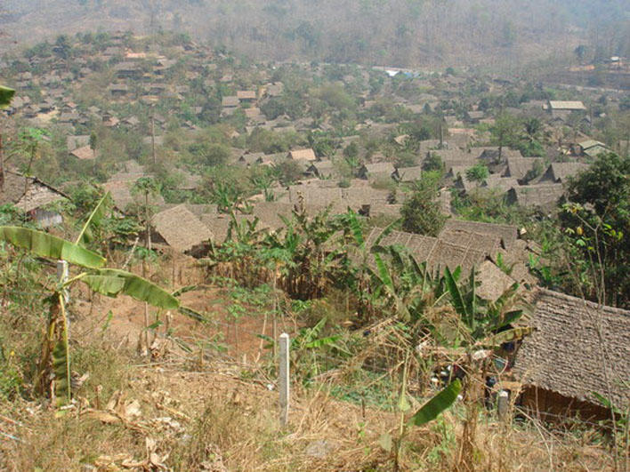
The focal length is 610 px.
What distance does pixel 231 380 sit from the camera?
5152mm

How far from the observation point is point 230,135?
2153 inches

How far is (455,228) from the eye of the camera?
58.3ft

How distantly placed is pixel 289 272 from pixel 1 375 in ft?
25.6

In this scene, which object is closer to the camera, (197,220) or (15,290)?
(15,290)

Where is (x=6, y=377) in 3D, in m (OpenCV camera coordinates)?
(-2.17, 0.99, 4.26)

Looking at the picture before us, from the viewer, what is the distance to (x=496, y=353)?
1007 centimetres

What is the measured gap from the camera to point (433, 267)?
12320 mm

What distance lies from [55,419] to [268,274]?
26.2 ft

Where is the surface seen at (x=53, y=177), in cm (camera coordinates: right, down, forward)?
(-1362, -306, 3162)

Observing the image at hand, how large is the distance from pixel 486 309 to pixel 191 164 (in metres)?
35.3

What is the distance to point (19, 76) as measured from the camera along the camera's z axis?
2699 inches

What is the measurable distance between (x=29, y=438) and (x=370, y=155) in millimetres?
42927

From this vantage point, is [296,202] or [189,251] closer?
[189,251]

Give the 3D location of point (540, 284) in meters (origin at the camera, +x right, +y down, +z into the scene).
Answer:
(5.54, 1.18, 14.91)

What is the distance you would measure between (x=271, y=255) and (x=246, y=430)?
5.12m

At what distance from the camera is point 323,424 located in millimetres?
4316

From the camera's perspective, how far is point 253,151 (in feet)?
157

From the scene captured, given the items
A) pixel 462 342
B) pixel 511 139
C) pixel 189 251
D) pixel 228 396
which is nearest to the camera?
pixel 228 396

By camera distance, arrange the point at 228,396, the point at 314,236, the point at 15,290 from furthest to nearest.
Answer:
1. the point at 314,236
2. the point at 15,290
3. the point at 228,396

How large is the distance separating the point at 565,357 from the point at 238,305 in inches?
174

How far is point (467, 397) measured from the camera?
367 centimetres

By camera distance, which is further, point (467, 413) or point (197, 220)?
point (197, 220)
